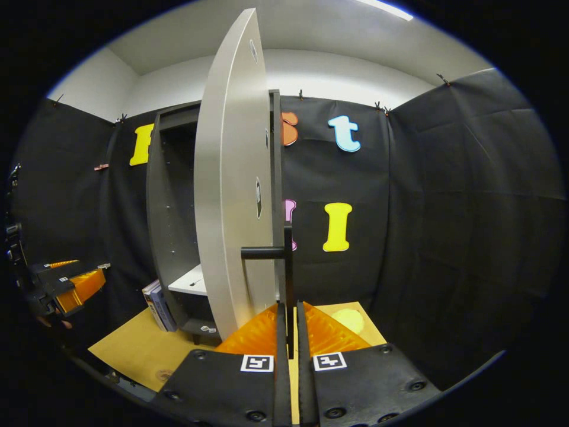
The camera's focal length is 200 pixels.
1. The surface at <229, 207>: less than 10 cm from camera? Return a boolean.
true
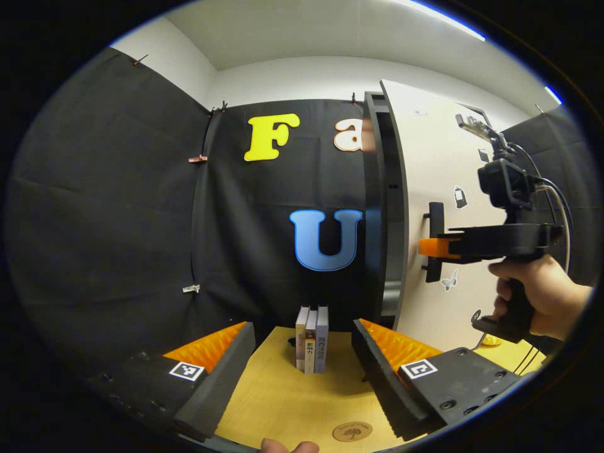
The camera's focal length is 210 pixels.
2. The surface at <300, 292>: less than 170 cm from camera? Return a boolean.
true
